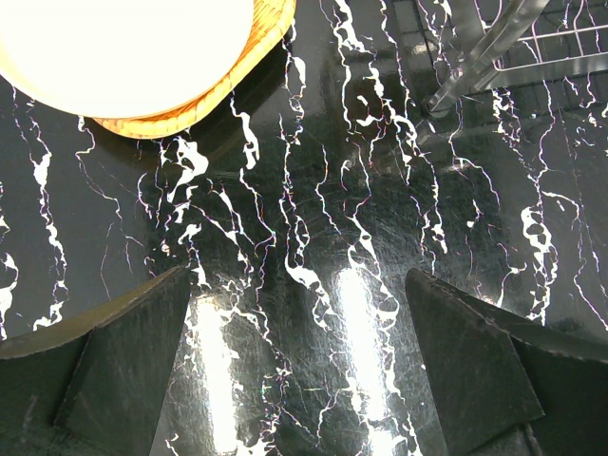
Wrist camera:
To lose sight of the dish rack at column 516, row 37 as quickly as possible by panning, which way should the camera go, right or left?
left

To spot the cream plate at column 110, row 59 near the beginning of an edge-to-edge sweep of the photo, should the sweep begin at the left or right edge?
left

